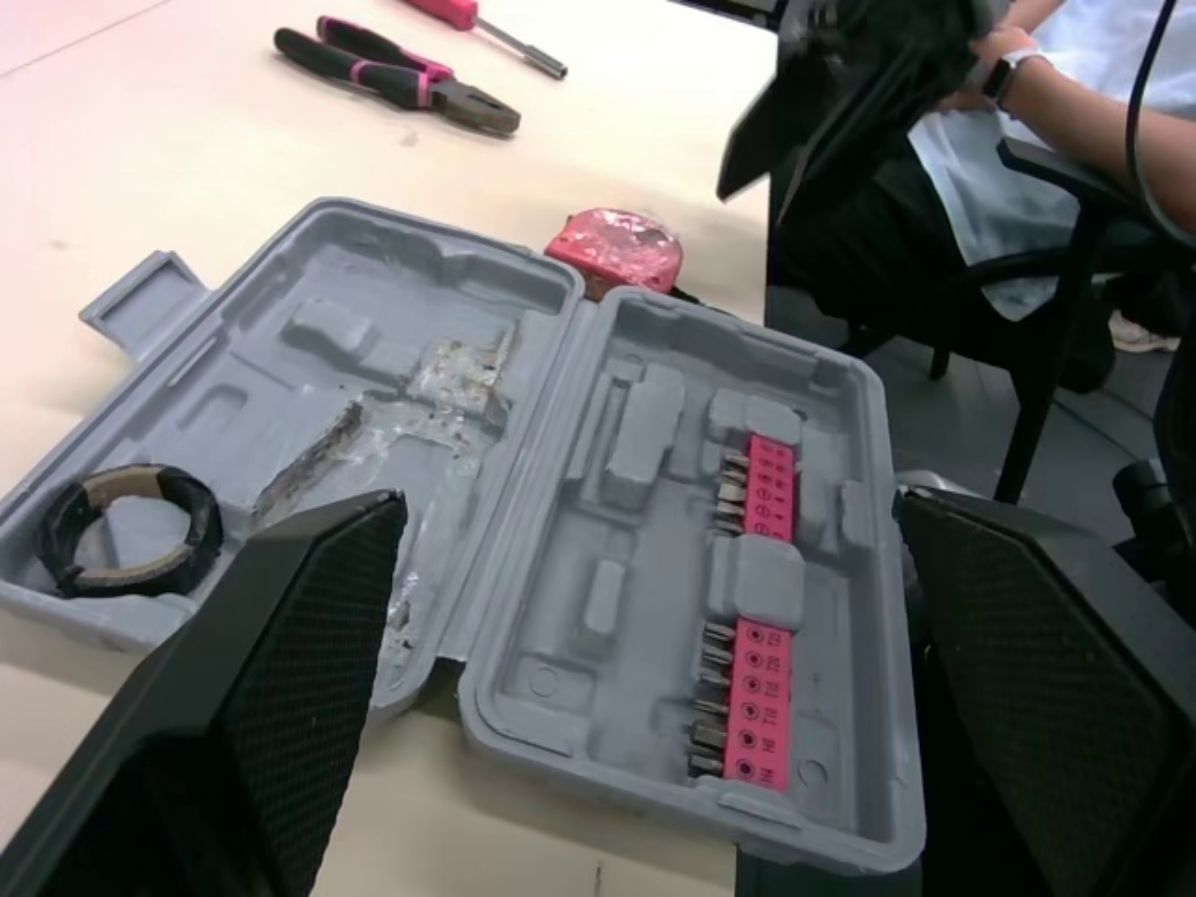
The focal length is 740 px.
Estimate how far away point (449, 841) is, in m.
0.173
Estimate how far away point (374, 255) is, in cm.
30.8
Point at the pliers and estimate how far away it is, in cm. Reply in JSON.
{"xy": [350, 55], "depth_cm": 42.1}
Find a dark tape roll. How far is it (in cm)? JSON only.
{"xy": [85, 499], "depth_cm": 19.9}
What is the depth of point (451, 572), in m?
0.214
